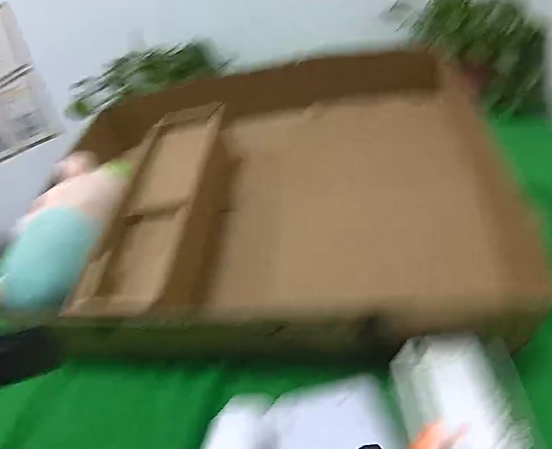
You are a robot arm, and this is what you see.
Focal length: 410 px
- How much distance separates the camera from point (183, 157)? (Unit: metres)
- 0.390 metres from the camera.
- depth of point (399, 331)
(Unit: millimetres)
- Estimated at 219 millimetres.
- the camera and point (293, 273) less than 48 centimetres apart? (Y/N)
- Y.
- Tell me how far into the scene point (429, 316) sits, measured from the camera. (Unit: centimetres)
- I'd say 20.5 centimetres.
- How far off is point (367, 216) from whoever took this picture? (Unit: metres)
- Somewhere near 0.336 metres.
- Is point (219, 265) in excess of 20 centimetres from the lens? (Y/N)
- Y.
